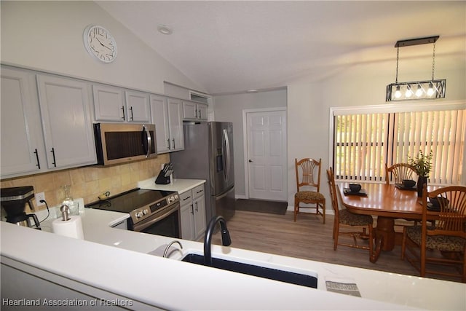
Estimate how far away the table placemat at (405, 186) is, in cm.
286.3
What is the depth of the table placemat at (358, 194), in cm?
274.6
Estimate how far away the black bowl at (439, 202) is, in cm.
213.3
